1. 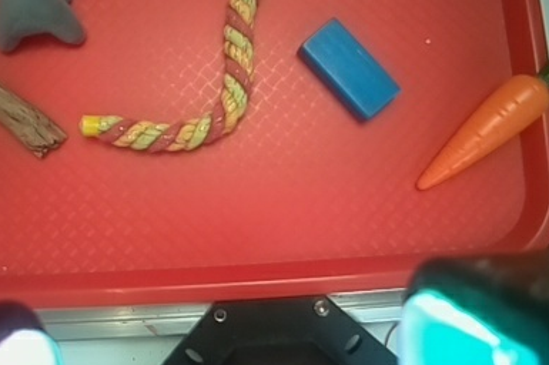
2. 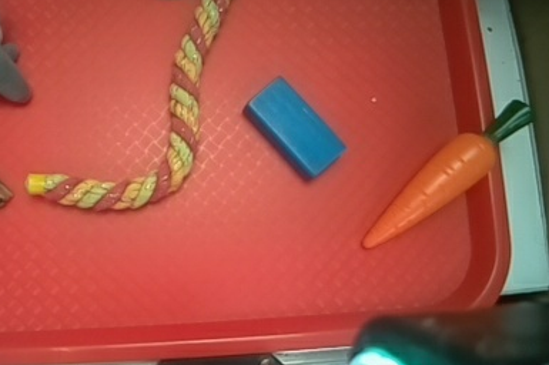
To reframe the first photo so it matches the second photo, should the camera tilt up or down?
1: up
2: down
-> 1: up
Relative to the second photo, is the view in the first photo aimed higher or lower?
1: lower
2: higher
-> 1: lower
